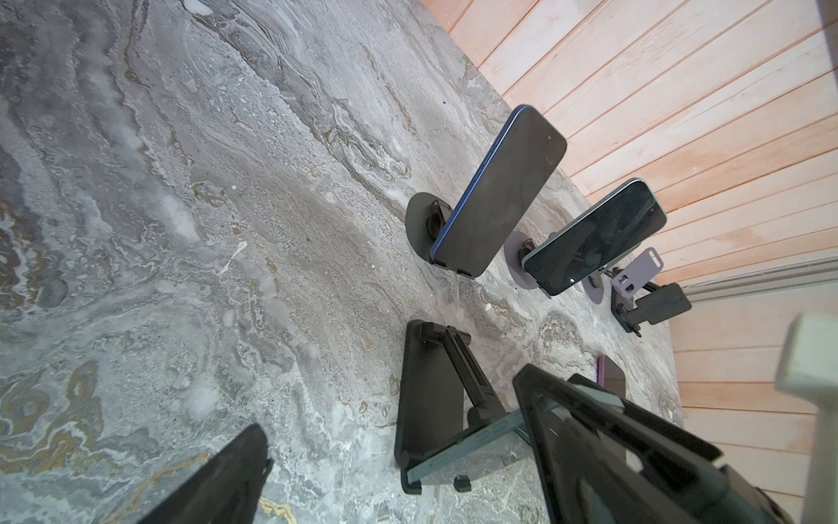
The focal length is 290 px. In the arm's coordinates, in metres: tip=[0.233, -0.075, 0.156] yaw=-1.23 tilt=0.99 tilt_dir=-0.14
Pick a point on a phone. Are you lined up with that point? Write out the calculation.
Phone: at (528, 149)
Spot straight below the gripper: (293, 410)
Gap right in the picture ~ 0.133 m
Gap up in the picture ~ 0.186 m
Picture right, in the arm's axes = (cos(yaw), sin(yaw)) = (cos(-1.23), sin(-1.23)) = (0.334, -0.942)
Picture up, in the arm's axes = (-sin(yaw), cos(yaw)) = (0.942, 0.334)
Move = gap right * picture right + gap up * picture up = 0.133 * (0.334, -0.942) + 0.186 * (0.942, 0.334) = (0.220, -0.063) m
Target = tip + move = (0.233, -0.075) + (0.220, -0.063) = (0.453, -0.138) m
Length of the move = sqrt(0.220**2 + (-0.063)**2) = 0.229 m
Lined up (within 0.02 m)? 0.229 >= 0.02, so no
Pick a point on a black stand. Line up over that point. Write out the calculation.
Black stand: at (440, 368)
Spot straight below the gripper: (293, 410)
Gap right in the picture ~ 0.128 m
Gap up in the picture ~ 0.029 m
Picture right, in the arm's axes = (cos(yaw), sin(yaw)) = (cos(-1.23), sin(-1.23)) = (0.334, -0.942)
Picture up, in the arm's axes = (-sin(yaw), cos(yaw)) = (0.942, 0.334)
Move = gap right * picture right + gap up * picture up = 0.128 * (0.334, -0.942) + 0.029 * (0.942, 0.334) = (0.070, -0.111) m
Target = tip + move = (0.233, -0.075) + (0.070, -0.111) = (0.303, -0.186) m
Length of the move = sqrt(0.070**2 + (-0.111)**2) = 0.131 m
Lined up before the move (within 0.02 m)? 0.131 >= 0.02, so no
